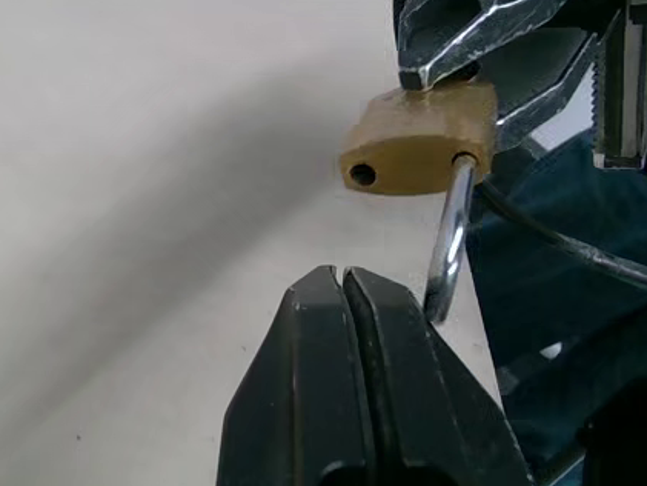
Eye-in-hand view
nearer of the silvery shackle at (x=451, y=240) and pixel (x=22, y=303) = The silvery shackle at (x=451, y=240).
pixel (x=106, y=117) distance to camera = 26 centimetres.
pixel (x=348, y=369) range from camera = 7 centimetres.
nearest pick (pixel (x=329, y=285), pixel (x=74, y=462)) = Pixel (x=329, y=285).
camera-nearest of pixel (x=126, y=283) and pixel (x=406, y=139) = Pixel (x=406, y=139).
range the silvery shackle at (x=451, y=240) to pixel (x=106, y=117) = 20 centimetres.
